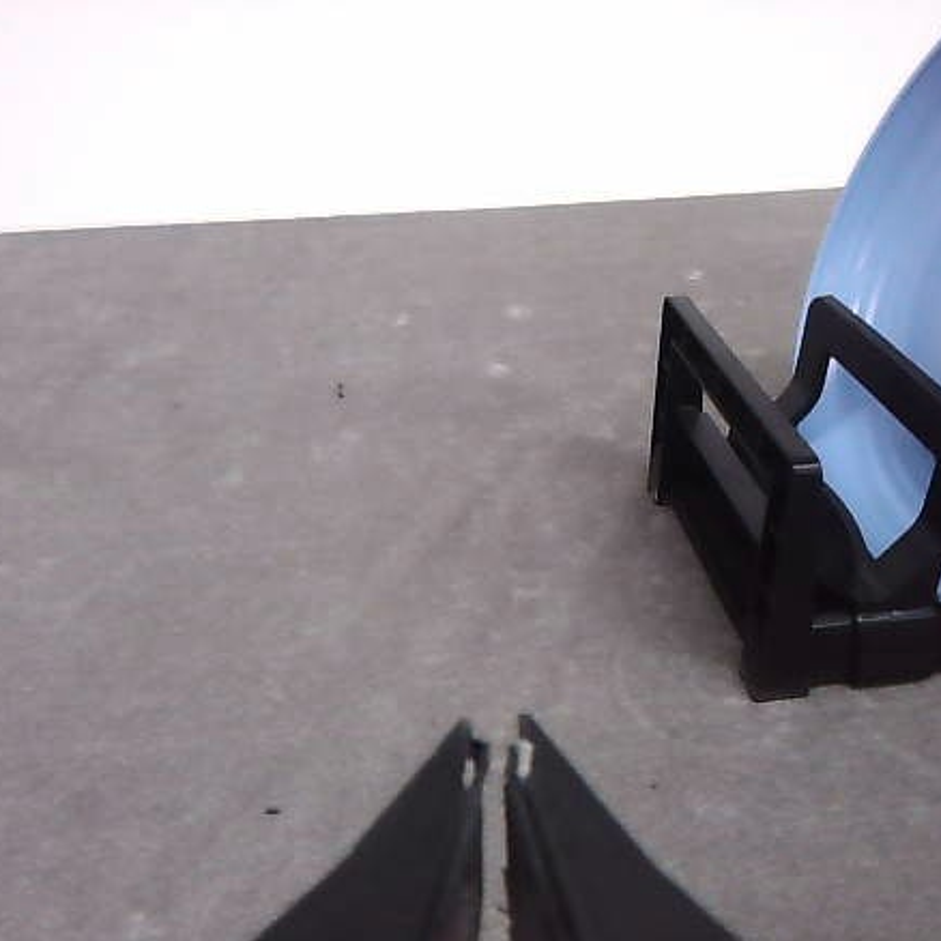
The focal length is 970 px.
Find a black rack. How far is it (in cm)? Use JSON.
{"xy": [826, 613], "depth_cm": 28.4}
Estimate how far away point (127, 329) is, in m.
0.538
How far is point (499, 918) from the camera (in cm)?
23.2
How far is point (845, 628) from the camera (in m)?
0.281
